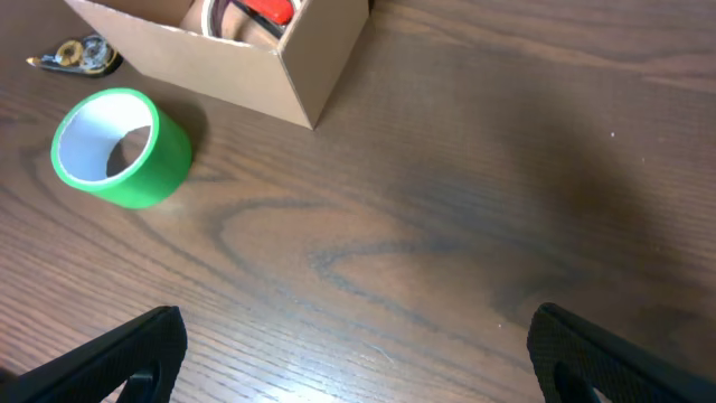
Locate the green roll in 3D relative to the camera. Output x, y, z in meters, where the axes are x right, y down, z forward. (-0.203, -0.076, 0.308)
